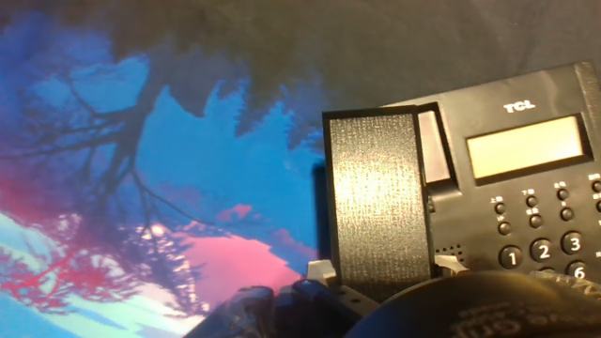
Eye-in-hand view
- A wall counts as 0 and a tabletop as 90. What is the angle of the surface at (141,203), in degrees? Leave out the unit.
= 90
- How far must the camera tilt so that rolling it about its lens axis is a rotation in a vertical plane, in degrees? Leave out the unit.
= 81
